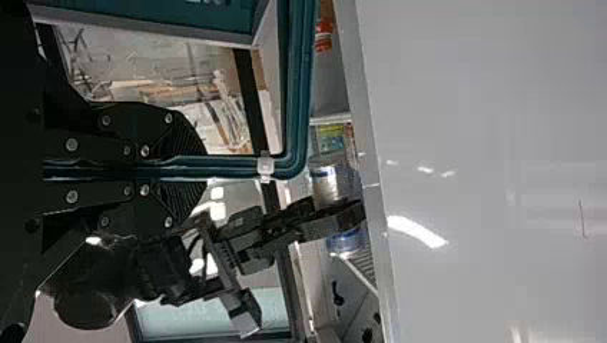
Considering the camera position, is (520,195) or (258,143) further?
(258,143)

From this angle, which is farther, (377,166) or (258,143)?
(258,143)

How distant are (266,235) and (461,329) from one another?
24.2 centimetres

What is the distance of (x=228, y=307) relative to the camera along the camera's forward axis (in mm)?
406

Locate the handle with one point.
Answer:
(239, 166)

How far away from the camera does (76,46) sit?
2.491 ft

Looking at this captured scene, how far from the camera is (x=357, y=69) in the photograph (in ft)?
0.94

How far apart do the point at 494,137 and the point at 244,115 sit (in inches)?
23.08

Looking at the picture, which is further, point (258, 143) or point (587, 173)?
point (258, 143)

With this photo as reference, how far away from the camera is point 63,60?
770 millimetres

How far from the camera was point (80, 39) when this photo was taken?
75.6cm

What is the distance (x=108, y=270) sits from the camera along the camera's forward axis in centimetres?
38.0

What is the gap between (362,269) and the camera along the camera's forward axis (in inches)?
21.90

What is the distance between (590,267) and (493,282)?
125mm

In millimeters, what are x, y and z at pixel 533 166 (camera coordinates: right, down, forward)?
(240, -4, 321)

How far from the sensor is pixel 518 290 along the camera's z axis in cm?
34.3

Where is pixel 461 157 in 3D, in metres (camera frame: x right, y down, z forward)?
(0.157, -0.012, 0.307)

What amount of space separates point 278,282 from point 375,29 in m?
0.73
